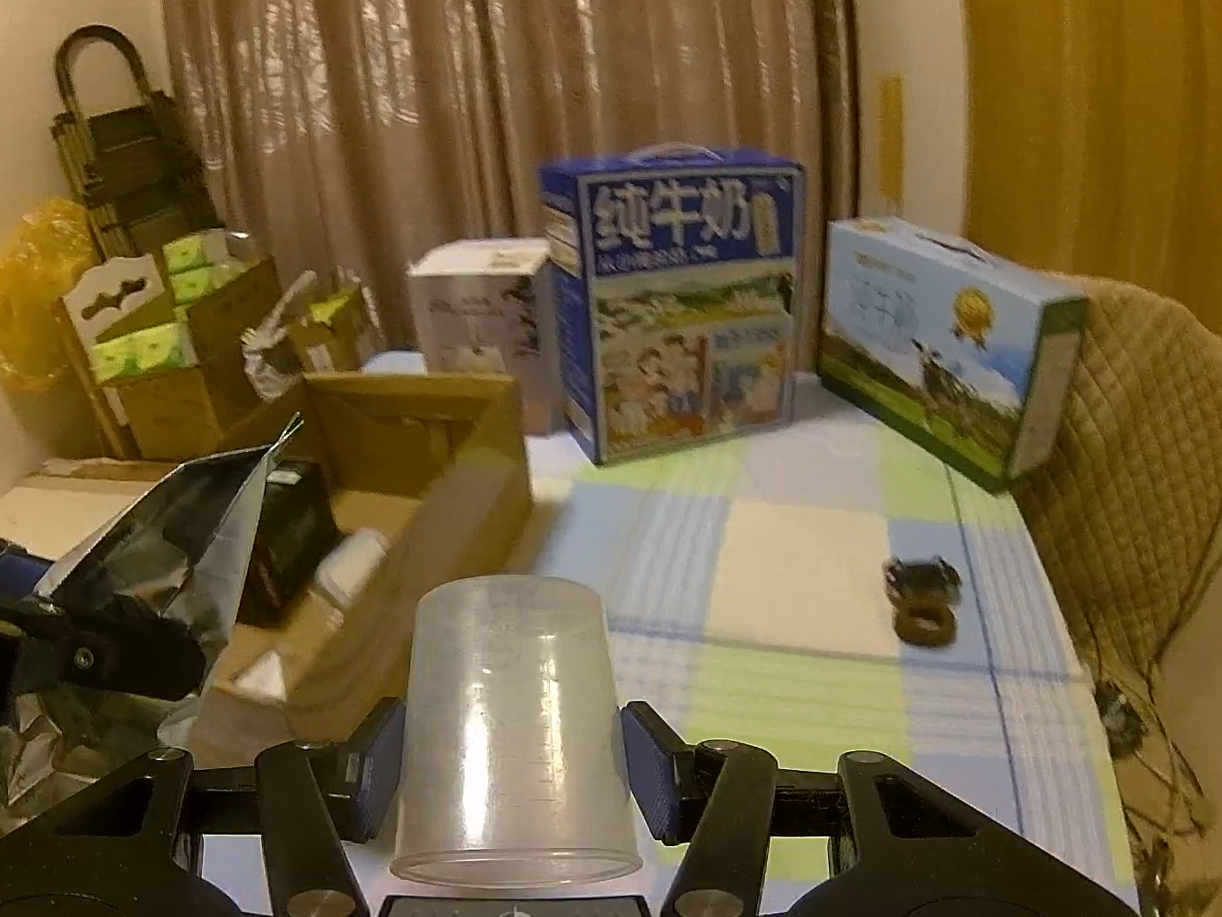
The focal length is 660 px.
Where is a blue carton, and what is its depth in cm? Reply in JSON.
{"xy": [950, 342], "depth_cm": 51.4}
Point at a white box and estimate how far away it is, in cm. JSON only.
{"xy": [483, 298], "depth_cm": 60.5}
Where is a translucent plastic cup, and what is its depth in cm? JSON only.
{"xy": [513, 794], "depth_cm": 11.8}
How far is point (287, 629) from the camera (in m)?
0.503
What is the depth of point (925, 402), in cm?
57.6
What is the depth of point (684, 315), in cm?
55.5
